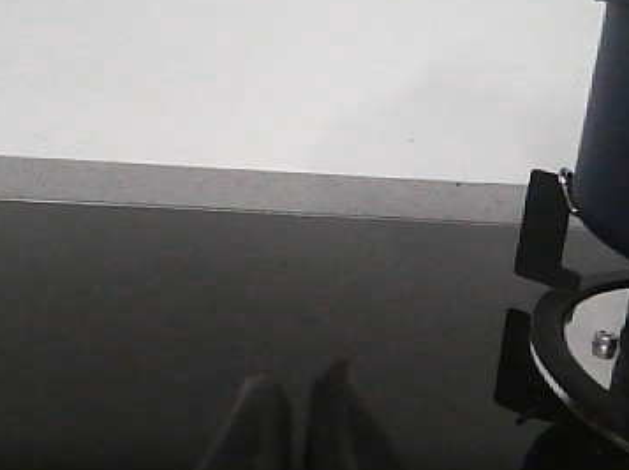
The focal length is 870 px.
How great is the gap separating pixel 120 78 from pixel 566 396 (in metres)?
0.345

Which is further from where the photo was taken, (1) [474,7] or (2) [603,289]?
(1) [474,7]

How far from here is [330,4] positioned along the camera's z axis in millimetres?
530

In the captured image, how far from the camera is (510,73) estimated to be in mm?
557

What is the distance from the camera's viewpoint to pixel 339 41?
0.540 metres

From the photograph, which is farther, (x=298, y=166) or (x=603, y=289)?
(x=298, y=166)

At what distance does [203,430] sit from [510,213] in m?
0.283

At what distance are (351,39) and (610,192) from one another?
27.7 cm

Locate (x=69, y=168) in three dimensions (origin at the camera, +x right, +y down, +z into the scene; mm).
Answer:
(-152, -42, 537)

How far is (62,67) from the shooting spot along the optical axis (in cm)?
53.2

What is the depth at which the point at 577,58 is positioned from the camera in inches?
21.91

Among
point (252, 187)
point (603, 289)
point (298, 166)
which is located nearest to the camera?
point (603, 289)

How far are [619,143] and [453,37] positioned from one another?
27.2 cm

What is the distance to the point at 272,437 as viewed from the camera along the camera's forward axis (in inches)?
3.78

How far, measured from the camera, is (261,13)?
529mm

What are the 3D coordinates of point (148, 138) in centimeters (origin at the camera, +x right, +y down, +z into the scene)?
(-10.6, -6.2, 55.4)

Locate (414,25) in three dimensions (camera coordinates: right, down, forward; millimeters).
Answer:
(63, -131, 540)

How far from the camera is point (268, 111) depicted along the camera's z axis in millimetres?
554

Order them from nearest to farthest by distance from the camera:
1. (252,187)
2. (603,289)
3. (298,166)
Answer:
(603,289), (252,187), (298,166)

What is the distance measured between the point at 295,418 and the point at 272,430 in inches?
8.01

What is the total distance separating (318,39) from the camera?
1.766ft

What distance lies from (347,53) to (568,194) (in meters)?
0.224
